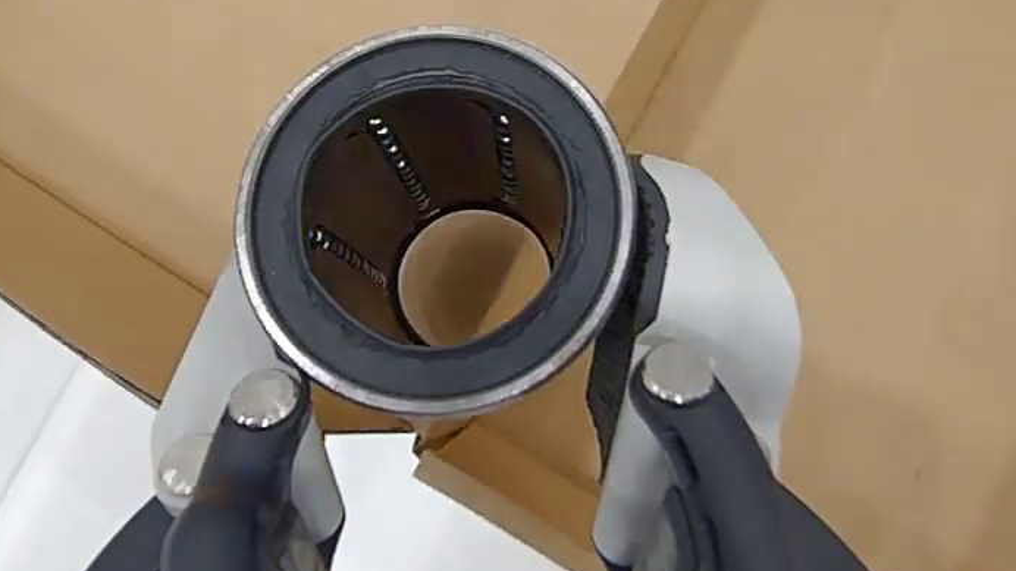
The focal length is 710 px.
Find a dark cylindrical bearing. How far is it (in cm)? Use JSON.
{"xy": [426, 124], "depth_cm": 10.5}
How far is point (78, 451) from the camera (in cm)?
23.6
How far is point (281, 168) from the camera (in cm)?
9.1
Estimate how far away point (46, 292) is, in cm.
14.6
